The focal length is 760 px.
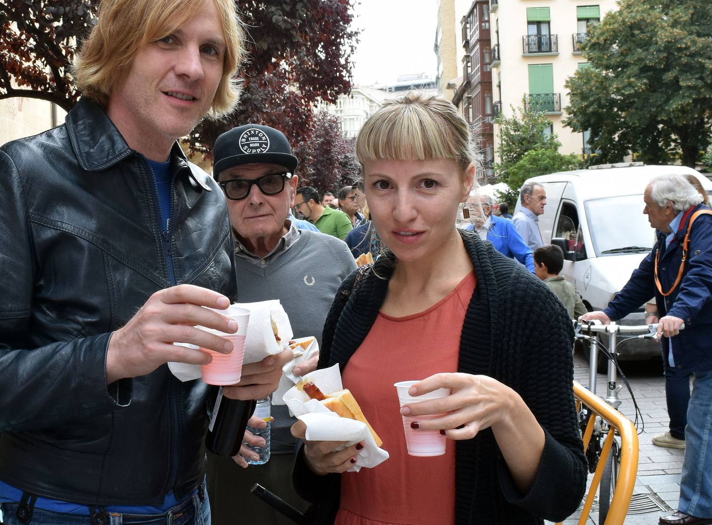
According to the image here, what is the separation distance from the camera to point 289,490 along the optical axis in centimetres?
296

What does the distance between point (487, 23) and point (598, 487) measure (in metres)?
61.1

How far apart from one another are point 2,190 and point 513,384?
4.12 ft

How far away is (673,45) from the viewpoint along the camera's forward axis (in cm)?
3594

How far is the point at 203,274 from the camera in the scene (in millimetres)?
1933

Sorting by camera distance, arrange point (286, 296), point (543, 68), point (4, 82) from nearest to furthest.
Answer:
point (286, 296)
point (4, 82)
point (543, 68)

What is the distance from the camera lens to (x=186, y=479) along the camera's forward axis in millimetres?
1859

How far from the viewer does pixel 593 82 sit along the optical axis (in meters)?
37.8

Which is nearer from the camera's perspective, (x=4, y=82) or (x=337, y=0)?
(x=4, y=82)

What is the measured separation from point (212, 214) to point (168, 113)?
1.06ft

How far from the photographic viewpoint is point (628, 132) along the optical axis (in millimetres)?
38653

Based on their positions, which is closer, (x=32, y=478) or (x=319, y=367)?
(x=32, y=478)

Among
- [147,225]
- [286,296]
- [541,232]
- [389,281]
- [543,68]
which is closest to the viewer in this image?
[147,225]

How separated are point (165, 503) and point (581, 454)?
101 centimetres

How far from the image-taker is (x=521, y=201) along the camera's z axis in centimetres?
1263

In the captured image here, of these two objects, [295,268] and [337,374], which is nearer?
[337,374]

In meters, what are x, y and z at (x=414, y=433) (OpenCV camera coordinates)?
(0.12, 0.35, 1.61)

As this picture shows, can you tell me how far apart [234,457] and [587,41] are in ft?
132

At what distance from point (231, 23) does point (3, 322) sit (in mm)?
958

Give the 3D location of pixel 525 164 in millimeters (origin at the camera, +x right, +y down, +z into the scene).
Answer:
(8422, -4873, 38325)

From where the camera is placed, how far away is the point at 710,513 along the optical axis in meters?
5.25

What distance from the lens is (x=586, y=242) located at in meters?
10.5

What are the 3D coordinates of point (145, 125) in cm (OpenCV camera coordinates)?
(-52, -34, 186)
